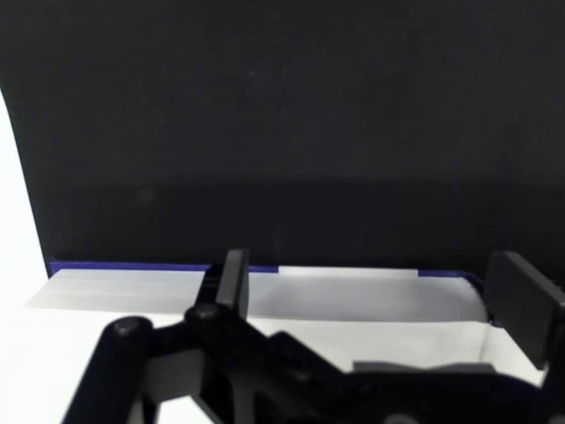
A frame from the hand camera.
Looking through the camera, the spot at pixel (253, 112) is about 170 mm away.
The depth of the spot at pixel (502, 100) is 162 mm.
Relative to the camera, the spot at pixel (72, 263) sits at a depth of 201 mm.
The spot at pixel (253, 357) lies at roughly 93 mm from the camera.
In the real scene, the spot at pixel (253, 357) and the spot at pixel (72, 263) are separated by 141 mm, point to point.
Seen from the camera, the spot at pixel (234, 310) lies at a depth of 120 mm.
Looking through the camera, the spot at pixel (88, 101) is about 173 mm away.
The distance from the camera to the spot at pixel (281, 277) comes out to 193 mm.
